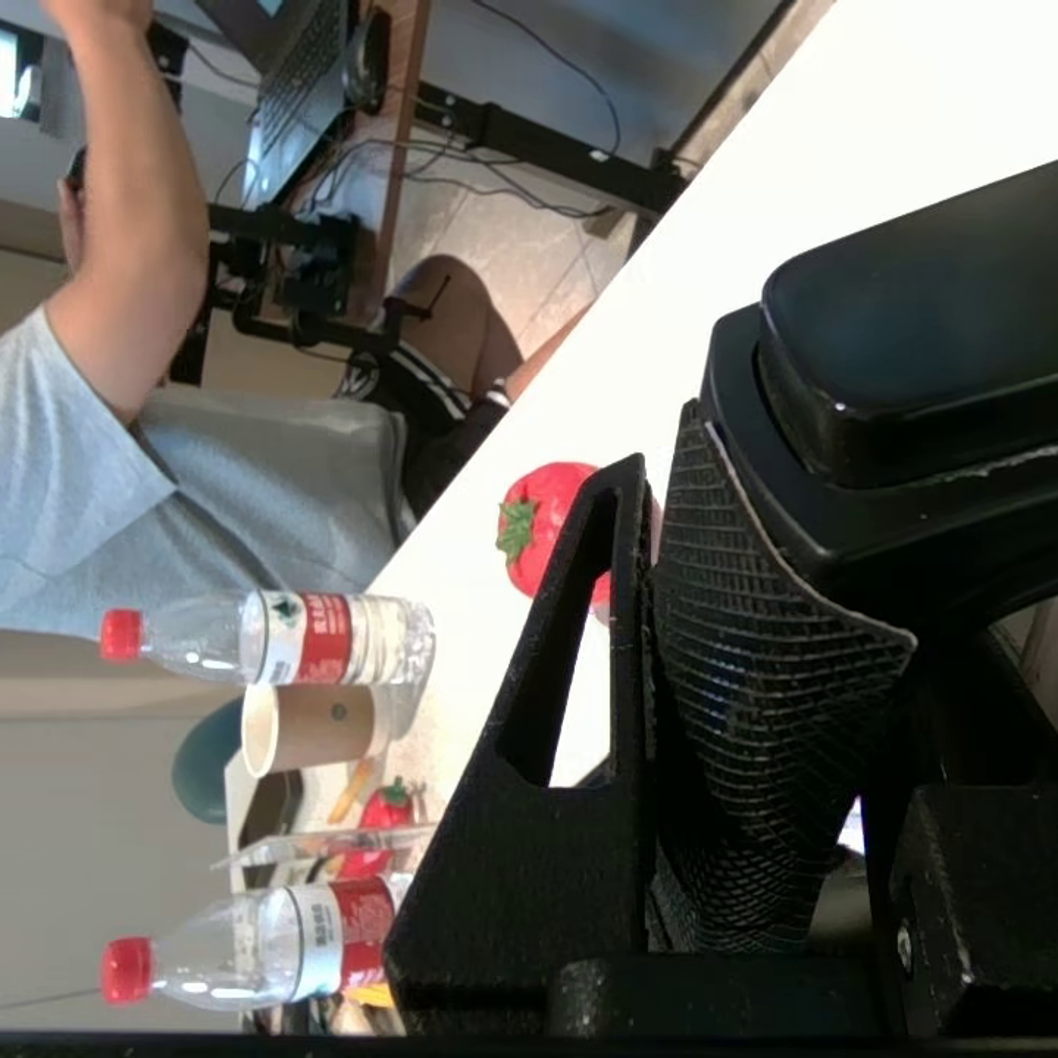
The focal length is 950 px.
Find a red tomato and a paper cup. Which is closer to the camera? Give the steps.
Red tomato: pixel (535, 504), depth ≈ 47.6 cm
Paper cup: pixel (307, 725), depth ≈ 69.3 cm
Comparison: 47.6 < 69.3
Closer to the camera: red tomato
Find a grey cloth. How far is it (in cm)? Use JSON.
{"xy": [19, 516], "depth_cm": 82.8}
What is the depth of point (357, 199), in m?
1.10
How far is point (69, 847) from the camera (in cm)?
182.1
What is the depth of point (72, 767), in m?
1.90
